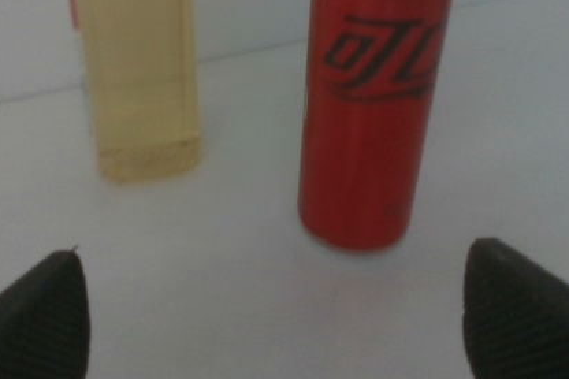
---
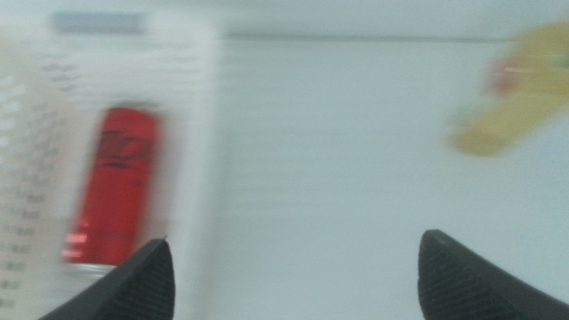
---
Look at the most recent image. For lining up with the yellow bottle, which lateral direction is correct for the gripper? right
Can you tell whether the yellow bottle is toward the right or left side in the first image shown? left
